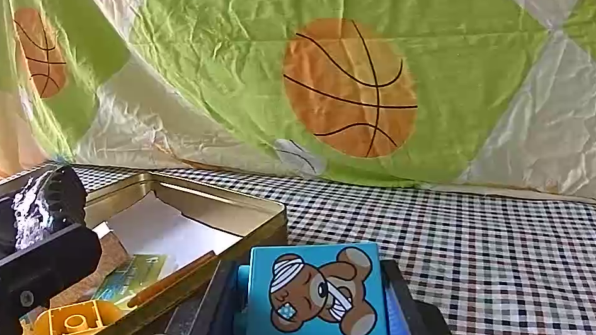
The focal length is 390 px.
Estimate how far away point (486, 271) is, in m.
0.30
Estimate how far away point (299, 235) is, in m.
0.37
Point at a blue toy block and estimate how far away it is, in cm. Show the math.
Pixel: (316, 312)
Edge pixels: (243, 310), (385, 303)
Span in the image = √((385 - 243)² + (310 - 303)²) = 142 px
Actual span ≈ 3.8 cm
Depth = focal length · actual span / span in the image = 390 · 3.8 / 142 = 10.4 cm
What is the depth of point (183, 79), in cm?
48.3
